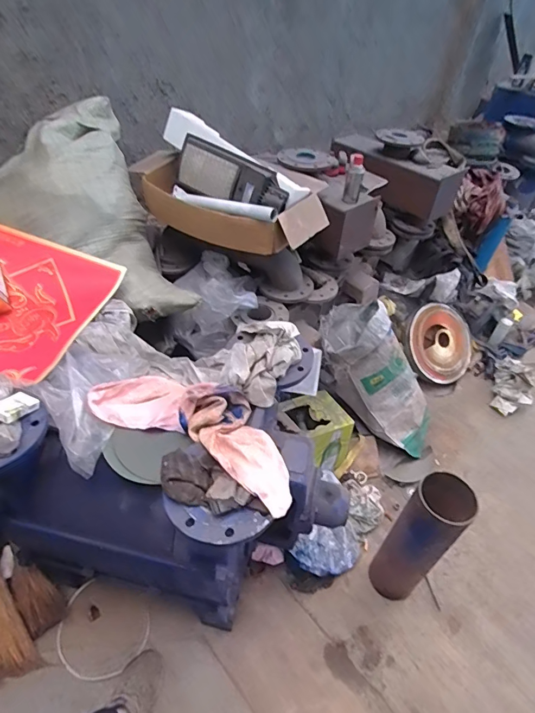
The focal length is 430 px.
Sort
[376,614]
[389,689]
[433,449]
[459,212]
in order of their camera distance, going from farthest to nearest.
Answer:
[459,212]
[433,449]
[376,614]
[389,689]

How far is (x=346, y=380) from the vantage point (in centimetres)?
166.0

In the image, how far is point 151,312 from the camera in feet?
4.617

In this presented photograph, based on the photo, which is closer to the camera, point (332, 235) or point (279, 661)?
point (279, 661)

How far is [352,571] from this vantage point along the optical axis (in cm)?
146.8

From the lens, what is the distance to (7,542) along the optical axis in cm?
126.3

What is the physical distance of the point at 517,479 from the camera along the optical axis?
69.67 inches

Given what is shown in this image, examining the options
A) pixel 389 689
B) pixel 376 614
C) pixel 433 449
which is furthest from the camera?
pixel 433 449

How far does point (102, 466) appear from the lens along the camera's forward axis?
1.007m

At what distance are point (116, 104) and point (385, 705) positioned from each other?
2.441 metres

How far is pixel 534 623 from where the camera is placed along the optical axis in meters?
1.366

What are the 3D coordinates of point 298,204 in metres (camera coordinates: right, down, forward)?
(0.110, -0.538, 1.507)

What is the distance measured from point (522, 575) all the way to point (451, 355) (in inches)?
39.12

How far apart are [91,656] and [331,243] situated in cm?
160.3

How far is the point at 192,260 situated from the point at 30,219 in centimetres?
58.6

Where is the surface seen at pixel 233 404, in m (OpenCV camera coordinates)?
(-0.089, 0.124, 1.100)

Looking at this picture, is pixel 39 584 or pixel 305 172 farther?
pixel 305 172

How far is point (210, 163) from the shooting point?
1553mm

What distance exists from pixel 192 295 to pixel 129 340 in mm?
323

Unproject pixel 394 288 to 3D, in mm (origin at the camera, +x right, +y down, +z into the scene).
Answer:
(621, -331, 2092)

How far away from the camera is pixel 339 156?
1.951 meters

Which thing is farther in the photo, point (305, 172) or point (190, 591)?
point (305, 172)

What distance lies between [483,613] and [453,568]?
149 millimetres
